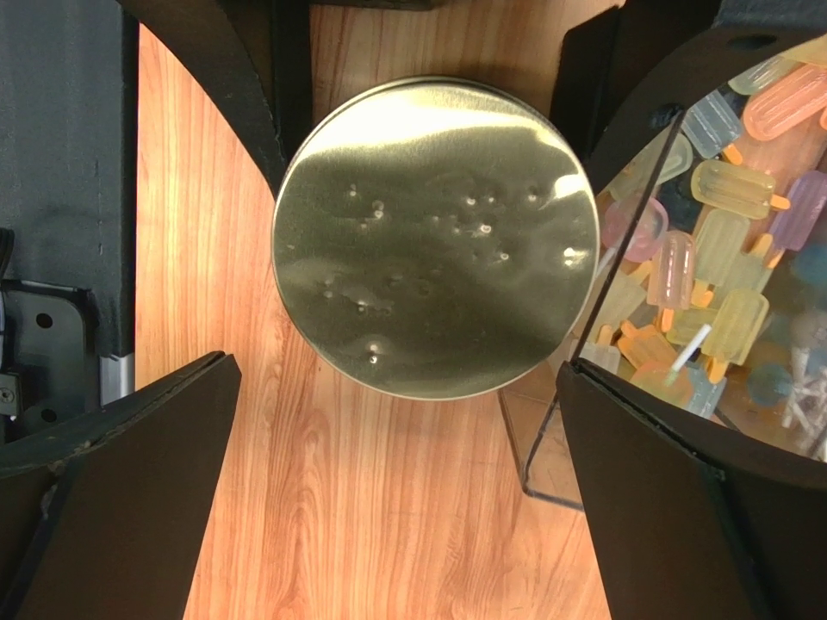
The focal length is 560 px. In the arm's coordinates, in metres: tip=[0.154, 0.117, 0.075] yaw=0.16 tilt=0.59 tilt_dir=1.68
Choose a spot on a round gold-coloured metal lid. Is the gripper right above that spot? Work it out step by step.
Round gold-coloured metal lid: pixel (437, 233)
Where the gripper would land: (395, 370)
Offset right in the picture ≈ 0.010 m
Offset up in the picture ≈ 0.038 m
Picture right, in the arm's axes = (cos(yaw), sin(yaw)) = (cos(0.16), sin(0.16)) = (0.987, 0.159)
Picture up, in the arm's axes = (-sin(yaw), cos(yaw)) = (-0.159, 0.987)
Move = offset right × picture right + offset up × picture up = 0.010 × (0.987, 0.159) + 0.038 × (-0.159, 0.987) = (0.004, 0.039) m
Target = tip + move = (0.154, 0.117) + (0.004, 0.039) = (0.158, 0.156) m
Length of the move = √(0.004² + 0.039²) = 0.039 m
Lined up (within 0.02 m)? 0.039 ≥ 0.02, so no
